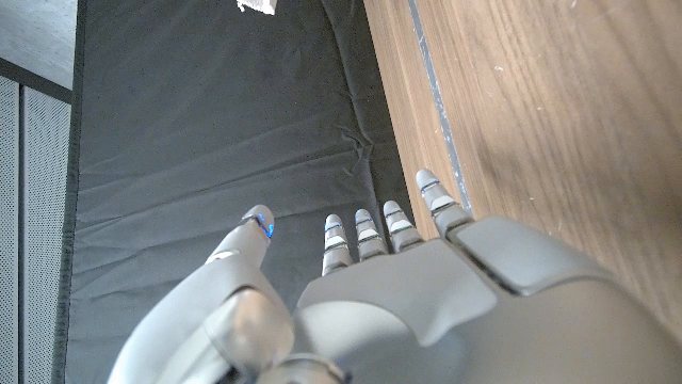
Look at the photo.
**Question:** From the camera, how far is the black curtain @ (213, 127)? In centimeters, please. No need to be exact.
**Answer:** It's 59 centimeters away.

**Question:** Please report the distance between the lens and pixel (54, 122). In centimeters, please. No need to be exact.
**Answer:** That's 114 centimeters.

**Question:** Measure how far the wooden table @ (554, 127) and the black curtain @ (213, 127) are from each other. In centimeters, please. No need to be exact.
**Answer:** Approximately 64 centimeters.

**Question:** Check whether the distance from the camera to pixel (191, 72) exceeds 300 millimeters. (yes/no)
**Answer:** Yes

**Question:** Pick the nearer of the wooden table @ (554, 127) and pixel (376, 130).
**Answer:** The wooden table @ (554, 127) sits closer.

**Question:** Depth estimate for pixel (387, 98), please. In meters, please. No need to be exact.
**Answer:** It's about 0.52 meters away.

